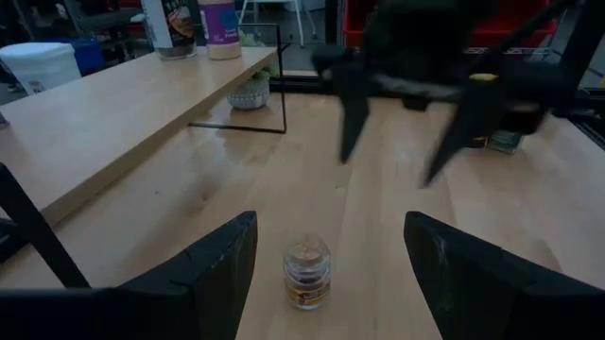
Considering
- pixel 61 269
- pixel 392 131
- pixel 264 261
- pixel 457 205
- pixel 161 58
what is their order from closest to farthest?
pixel 61 269 → pixel 264 261 → pixel 457 205 → pixel 161 58 → pixel 392 131

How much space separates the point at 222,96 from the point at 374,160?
0.243 meters

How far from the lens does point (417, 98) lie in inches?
10.22

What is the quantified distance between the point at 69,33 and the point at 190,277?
13.340 feet

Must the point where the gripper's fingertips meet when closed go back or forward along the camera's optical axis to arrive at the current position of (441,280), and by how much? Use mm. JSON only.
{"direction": "back", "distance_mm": 26}

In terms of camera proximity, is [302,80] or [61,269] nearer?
[61,269]

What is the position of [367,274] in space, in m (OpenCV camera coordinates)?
(0.060, 0.097, 0.292)

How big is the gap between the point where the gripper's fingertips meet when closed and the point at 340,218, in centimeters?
25.3

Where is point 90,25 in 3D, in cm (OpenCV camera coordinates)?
(-207.4, -143.5, 293.2)

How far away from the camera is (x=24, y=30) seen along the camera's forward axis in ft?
10.117

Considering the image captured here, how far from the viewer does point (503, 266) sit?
6.6 centimetres

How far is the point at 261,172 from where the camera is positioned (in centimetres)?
44.3

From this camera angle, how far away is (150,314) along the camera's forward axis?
0.045 meters

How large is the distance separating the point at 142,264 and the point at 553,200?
0.480 meters

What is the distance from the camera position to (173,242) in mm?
334

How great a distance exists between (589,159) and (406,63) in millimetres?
404

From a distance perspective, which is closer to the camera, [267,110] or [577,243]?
[577,243]

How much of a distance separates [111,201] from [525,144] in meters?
0.618

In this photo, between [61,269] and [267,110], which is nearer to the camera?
[61,269]

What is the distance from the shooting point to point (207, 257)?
7.1cm

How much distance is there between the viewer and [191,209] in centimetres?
38.0

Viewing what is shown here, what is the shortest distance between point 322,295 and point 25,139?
266 millimetres

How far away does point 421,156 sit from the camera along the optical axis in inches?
18.41

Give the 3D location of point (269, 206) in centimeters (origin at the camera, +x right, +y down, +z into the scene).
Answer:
(-4.3, 4.1, 38.0)

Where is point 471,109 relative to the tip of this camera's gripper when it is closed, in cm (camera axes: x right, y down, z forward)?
(10.5, -6.3, 10.1)

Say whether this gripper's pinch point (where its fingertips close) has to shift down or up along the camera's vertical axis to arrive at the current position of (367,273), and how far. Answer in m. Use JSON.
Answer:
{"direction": "down", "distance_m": 0.077}

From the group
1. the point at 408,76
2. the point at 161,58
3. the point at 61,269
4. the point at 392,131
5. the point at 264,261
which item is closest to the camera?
the point at 61,269
